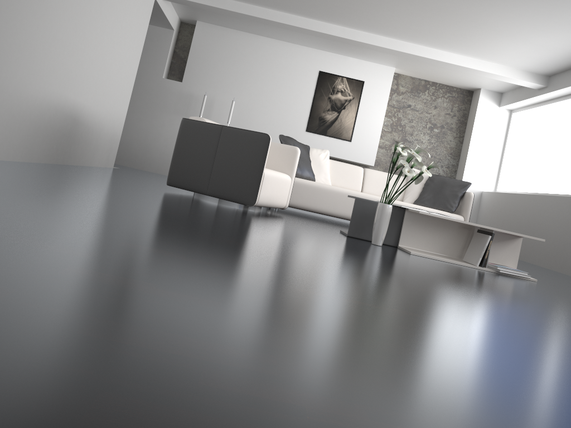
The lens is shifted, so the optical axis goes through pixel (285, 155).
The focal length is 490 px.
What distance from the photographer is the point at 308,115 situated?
7.81 metres

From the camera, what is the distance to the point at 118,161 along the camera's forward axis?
7.63m

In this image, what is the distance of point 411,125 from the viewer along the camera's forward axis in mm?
8172

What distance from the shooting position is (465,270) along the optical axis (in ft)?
10.7

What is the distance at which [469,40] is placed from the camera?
19.7 ft

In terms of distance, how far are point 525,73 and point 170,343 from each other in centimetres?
692

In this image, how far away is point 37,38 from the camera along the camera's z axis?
12.0ft

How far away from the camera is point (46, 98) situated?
4.03 metres

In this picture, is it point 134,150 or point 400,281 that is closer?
point 400,281

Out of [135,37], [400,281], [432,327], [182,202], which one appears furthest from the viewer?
[135,37]

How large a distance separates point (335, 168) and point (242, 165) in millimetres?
2143

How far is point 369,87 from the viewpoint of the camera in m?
7.88

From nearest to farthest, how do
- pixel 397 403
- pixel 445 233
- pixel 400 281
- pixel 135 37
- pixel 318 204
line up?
pixel 397 403 → pixel 400 281 → pixel 445 233 → pixel 318 204 → pixel 135 37

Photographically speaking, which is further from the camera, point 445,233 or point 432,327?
point 445,233

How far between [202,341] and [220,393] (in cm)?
19

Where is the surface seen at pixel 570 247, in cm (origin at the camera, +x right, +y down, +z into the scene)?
(315, 103, 544)

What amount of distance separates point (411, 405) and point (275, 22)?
6.17 meters

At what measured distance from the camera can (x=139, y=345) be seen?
2.51 ft

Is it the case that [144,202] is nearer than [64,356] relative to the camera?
No

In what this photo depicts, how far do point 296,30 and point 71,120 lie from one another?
10.8ft

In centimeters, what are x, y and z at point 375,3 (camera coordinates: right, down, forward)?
(102, -171, 555)

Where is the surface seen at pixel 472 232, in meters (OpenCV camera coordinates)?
(1.46, 0.60, 3.84)

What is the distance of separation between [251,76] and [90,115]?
3208mm
